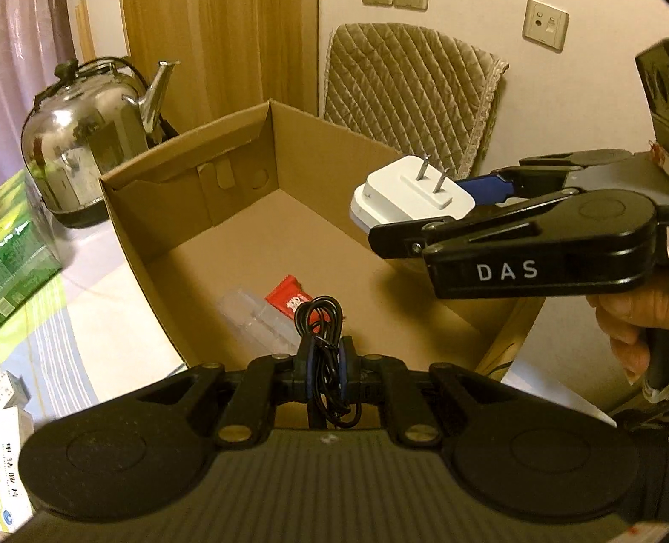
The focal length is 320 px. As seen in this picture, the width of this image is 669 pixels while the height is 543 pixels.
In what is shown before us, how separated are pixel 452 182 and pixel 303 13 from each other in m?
0.730

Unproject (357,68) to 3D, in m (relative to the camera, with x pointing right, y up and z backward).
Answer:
(0.055, 0.460, -0.616)

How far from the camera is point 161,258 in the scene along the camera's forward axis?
329mm

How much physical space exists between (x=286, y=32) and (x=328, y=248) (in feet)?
2.006

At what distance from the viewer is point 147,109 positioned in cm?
35.5

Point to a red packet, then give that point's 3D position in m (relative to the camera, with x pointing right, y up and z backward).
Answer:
(288, 295), at (-0.040, -0.021, -0.277)

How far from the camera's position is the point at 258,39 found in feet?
1.830

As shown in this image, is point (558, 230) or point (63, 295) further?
point (63, 295)

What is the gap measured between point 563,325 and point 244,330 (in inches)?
31.49

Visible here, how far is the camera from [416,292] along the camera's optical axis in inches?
12.24

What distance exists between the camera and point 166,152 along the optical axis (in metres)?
0.263

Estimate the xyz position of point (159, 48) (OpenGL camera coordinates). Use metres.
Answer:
(-0.320, 0.407, -0.406)

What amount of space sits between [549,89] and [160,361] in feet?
2.393

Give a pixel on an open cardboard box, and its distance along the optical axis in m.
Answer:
(186,165), 0.289 m

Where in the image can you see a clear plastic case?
[254,320]

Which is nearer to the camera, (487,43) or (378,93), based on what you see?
(487,43)

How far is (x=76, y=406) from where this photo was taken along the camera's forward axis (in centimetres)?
20.7

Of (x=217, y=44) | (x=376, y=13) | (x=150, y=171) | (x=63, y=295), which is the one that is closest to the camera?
(x=150, y=171)

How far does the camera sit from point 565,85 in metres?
0.394

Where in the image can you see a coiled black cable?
[320,318]

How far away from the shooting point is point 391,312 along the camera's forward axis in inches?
11.65
